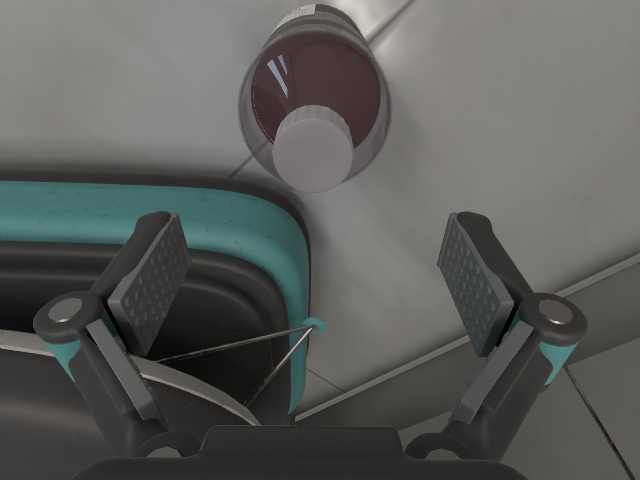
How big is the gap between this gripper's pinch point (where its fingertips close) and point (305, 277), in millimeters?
307

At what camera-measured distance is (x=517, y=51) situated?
38.8 centimetres

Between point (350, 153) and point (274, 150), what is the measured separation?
4.1 centimetres

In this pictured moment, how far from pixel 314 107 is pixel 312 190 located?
0.04 metres

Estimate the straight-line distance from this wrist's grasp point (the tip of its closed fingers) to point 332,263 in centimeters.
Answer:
43.9

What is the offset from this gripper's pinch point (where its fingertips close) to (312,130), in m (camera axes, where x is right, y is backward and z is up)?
(-0.002, -0.051, 0.056)

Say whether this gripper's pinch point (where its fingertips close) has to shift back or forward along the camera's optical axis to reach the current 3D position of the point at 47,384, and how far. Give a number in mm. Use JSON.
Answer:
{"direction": "forward", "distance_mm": 96}

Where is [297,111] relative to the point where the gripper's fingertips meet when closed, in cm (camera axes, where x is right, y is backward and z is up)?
(-1.0, -6.1, 7.0)

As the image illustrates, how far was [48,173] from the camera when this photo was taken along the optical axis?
1.429 ft

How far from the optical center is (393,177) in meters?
0.48

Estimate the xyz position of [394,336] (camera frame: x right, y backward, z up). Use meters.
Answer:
(0.141, -0.684, -0.183)

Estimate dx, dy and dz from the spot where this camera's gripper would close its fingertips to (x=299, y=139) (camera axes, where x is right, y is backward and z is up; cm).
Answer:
(-0.9, -5.4, 5.2)

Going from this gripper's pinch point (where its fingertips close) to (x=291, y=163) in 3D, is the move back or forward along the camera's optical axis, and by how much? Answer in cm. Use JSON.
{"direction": "forward", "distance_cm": 6.2}

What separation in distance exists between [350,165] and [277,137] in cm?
4.2

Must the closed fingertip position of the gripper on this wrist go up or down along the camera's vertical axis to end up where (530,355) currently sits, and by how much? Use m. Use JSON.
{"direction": "down", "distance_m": 0.027}

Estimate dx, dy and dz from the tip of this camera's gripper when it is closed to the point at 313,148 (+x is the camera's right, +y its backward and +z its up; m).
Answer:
(-0.001, -0.057, 0.048)

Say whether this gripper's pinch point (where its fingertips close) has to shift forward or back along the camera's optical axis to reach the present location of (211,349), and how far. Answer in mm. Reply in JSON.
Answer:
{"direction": "forward", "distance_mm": 216}

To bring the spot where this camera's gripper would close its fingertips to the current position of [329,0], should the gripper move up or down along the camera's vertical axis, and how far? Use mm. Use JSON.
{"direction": "up", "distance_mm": 239}

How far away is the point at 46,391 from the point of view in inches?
9.03

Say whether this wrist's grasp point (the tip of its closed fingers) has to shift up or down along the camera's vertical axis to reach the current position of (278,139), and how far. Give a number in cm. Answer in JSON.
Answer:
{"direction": "up", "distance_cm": 5.2}
